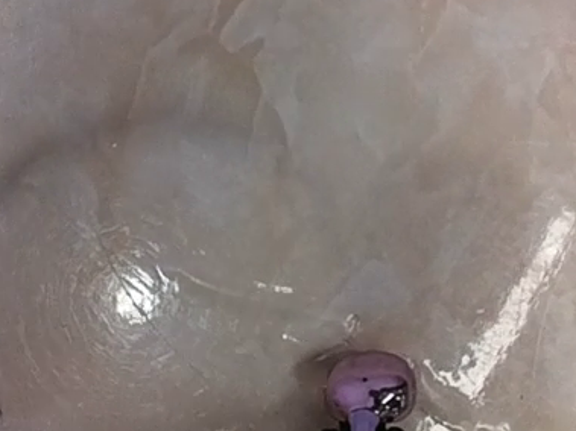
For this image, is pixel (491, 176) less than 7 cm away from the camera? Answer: no
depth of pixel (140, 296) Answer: 11.2 cm
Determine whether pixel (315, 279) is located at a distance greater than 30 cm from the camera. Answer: no
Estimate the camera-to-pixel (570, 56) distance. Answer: 12.0 cm
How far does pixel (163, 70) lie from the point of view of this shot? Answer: 11.8 cm
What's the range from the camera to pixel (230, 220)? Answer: 11.4 cm
